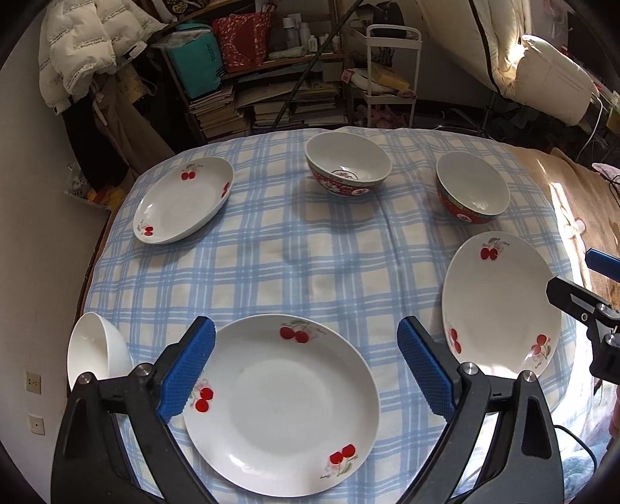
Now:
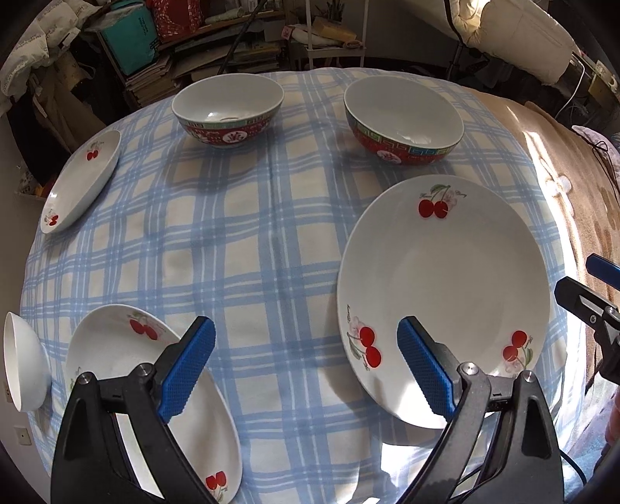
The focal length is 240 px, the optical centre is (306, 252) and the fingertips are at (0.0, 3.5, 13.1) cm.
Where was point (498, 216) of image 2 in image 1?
[528, 258]
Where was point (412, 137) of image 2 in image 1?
[477, 203]
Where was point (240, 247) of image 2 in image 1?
[374, 275]
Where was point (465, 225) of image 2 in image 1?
[508, 265]
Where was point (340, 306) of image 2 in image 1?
[444, 315]
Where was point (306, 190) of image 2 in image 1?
[414, 239]
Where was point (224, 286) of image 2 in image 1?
[364, 302]
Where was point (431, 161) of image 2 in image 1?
[488, 221]
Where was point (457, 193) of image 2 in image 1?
[503, 243]
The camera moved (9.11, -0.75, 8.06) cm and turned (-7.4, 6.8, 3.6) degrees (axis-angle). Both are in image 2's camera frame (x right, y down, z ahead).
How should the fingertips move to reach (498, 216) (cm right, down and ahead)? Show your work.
Same point in image 1: (528, 258)
Lens distortion: too large to triangulate
Depth ≈ 15.6 cm
Right of the camera ≈ 16.5 cm
Down from the camera ≈ -3.1 cm
Offset = (right, down, depth) − fingertips = (16.5, -3.1, 15.6) − (0.0, 3.5, 13.1) = (16.5, -6.6, 2.5) cm
Between the fingers? no
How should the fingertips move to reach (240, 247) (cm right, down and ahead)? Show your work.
Same point in image 1: (374, 275)
Lens distortion: small
Corrected for the turn = (374, 275) rotated by (7.4, -6.8, -3.6) degrees = (344, 240)
Disparity in x = 344 − 240 = 104 px
Pixels from centre = 344 − 306 = 38 px
Depth = (focal length × move right − pixels from centre × move ahead) ÷ disparity = (240 × 9.11 − 38 × 8.06) ÷ 104 = (2186.4 − 306.28) ÷ 104 = 1880.12 ÷ 104 = 18.1 cm
Right of the camera ≈ -5.2 cm
Down from the camera ≈ -0.4 cm
Offset = (right, down, depth) − fingertips = (-5.2, -0.4, 18.1) − (0.0, 3.5, 13.1) = (-5.2, -3.9, 5.0) cm
Between the fingers? no
